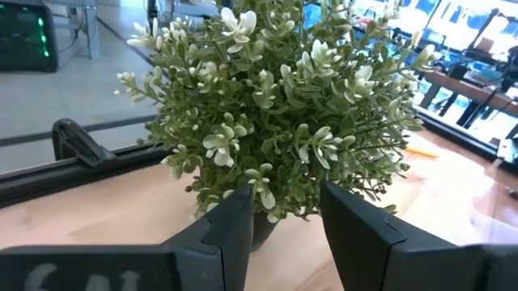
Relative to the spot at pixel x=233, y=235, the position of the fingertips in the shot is higher.
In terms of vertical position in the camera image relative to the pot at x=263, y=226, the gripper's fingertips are further up.
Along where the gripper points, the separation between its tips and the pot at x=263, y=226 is 4 in.
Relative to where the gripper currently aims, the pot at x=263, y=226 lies 0 in to the left and 3 in down.
